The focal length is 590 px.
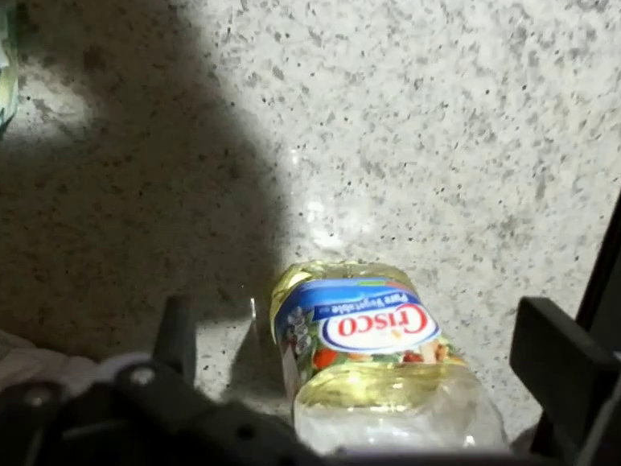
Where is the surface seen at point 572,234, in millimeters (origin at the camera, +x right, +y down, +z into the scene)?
(181, 2, 438)

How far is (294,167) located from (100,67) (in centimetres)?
13.1

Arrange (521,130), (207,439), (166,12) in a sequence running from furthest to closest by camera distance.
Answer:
(521,130) → (166,12) → (207,439)

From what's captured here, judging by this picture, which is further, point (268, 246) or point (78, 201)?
point (268, 246)

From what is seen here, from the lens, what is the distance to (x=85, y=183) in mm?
359

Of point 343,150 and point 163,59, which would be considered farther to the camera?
point 343,150

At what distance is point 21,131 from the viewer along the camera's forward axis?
336 millimetres

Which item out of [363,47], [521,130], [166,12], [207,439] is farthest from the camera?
[521,130]

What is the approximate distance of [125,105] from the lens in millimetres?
342

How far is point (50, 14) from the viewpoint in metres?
0.31

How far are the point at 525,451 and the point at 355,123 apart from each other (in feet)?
1.13

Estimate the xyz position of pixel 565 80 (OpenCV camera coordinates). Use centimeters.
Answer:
(15.3, -9.2, 38.2)

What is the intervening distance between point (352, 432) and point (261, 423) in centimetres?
22.4

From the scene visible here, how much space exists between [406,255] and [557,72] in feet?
0.48

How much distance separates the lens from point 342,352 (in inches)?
13.07

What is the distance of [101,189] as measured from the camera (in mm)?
362

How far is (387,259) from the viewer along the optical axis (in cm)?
42.5

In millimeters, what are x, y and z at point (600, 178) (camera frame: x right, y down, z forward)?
(190, -36, 419)

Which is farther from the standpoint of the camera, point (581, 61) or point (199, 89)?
point (581, 61)

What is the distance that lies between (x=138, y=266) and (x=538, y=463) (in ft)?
1.09

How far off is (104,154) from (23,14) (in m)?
0.09

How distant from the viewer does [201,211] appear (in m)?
0.38

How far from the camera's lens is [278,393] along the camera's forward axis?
469 millimetres
